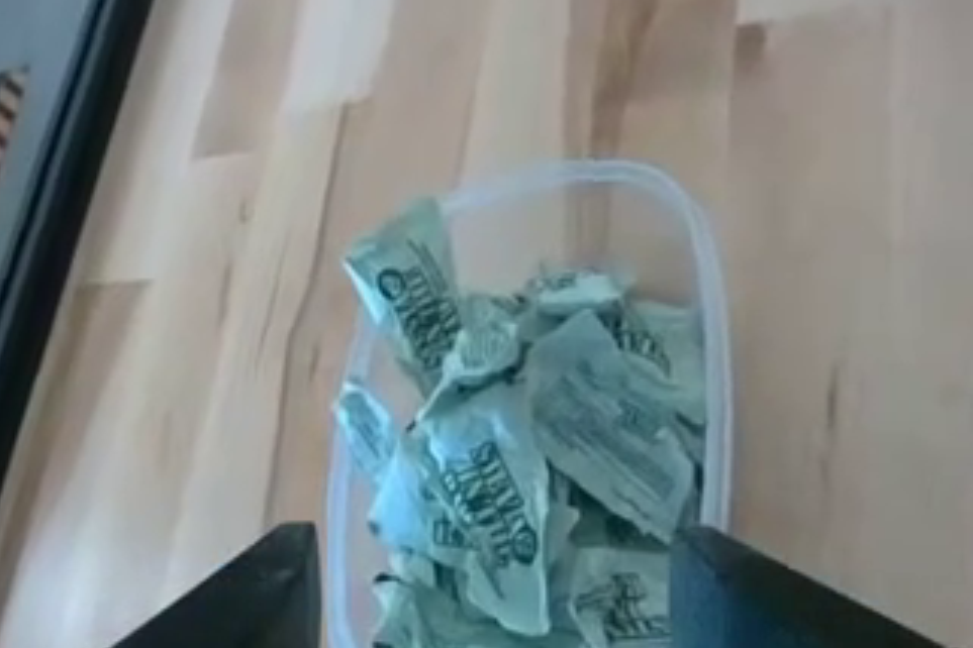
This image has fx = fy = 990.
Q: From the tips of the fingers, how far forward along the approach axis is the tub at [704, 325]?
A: Approx. 0.152 meters
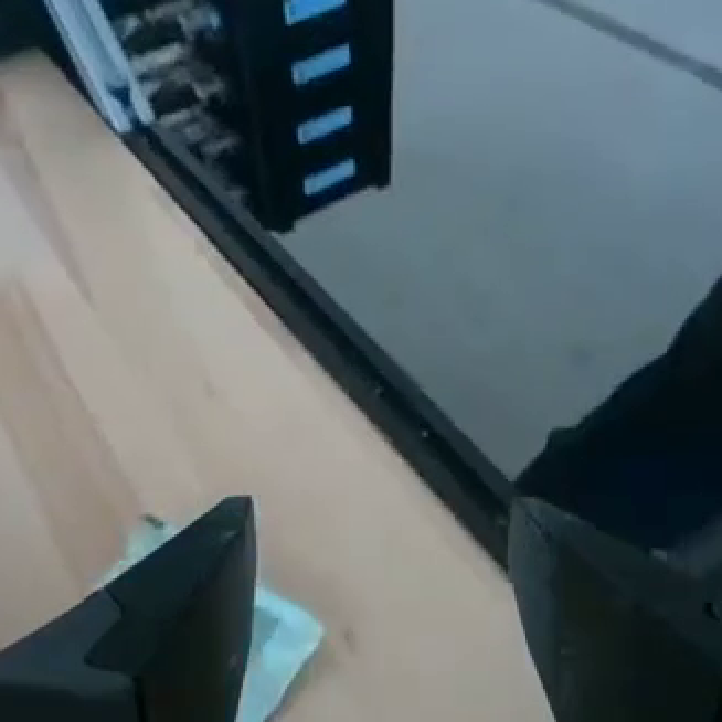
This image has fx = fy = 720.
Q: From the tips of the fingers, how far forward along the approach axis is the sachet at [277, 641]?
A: Approx. 0.048 meters
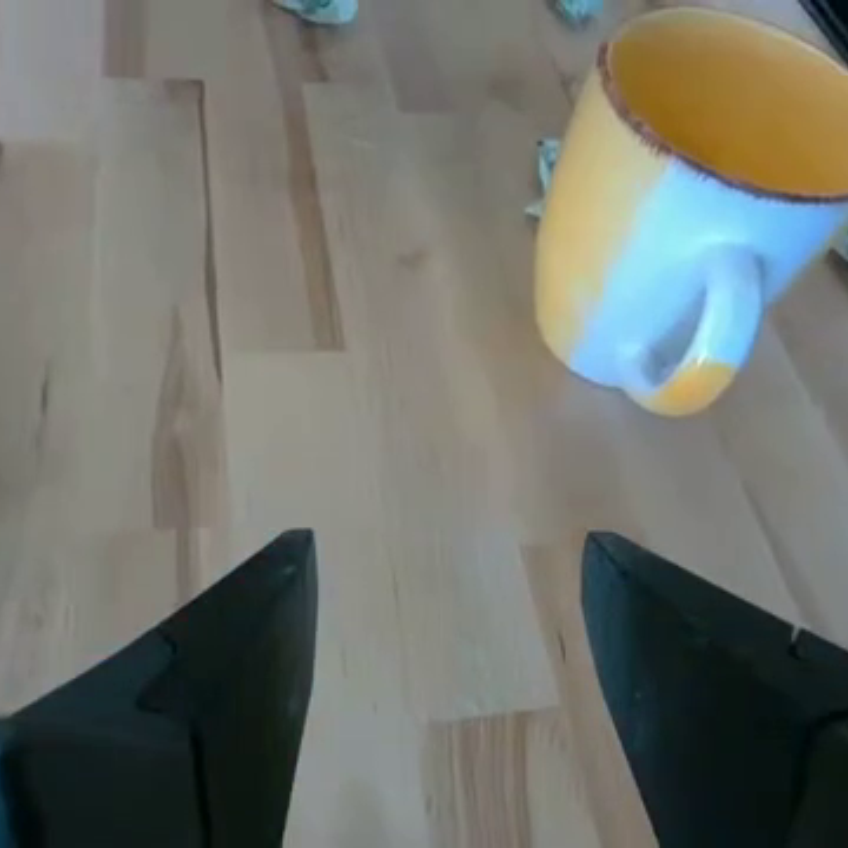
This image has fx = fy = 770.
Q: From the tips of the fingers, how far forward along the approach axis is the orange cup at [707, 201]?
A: Approx. 0.104 meters
